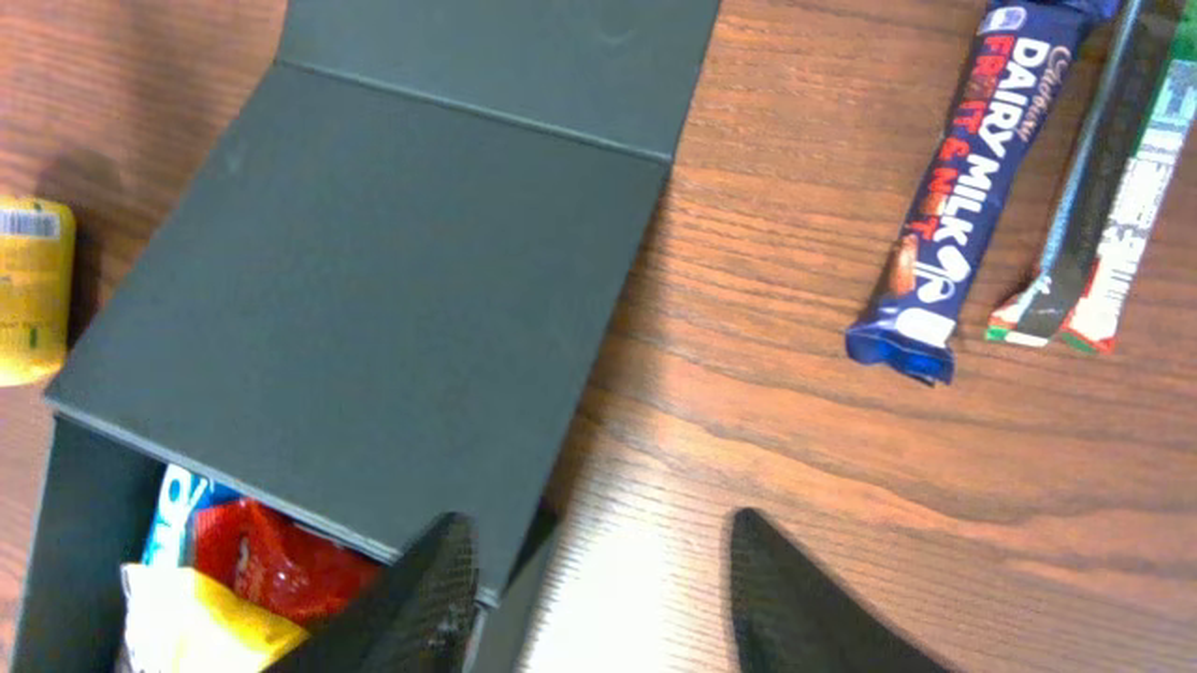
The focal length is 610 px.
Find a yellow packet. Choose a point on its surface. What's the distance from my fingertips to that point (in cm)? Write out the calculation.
Where the fingertips would meet: pixel (591, 556), depth ≈ 9.5 cm
Yellow packet: pixel (34, 221), depth ≈ 29.4 cm
Ahead = object depth - fingertip depth = 29.4 - 9.5 = 19.9 cm
Right of the fingertips ≈ -27.3 cm
Down from the fingertips ≈ -9.0 cm
Straight-line distance = √(ahead² + right² + down²) = √(19.9² + (-27.3)² + (-9.0)²) = 35.0 cm
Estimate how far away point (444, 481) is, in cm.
21.2
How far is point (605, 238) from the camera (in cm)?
24.2
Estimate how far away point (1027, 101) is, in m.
0.207
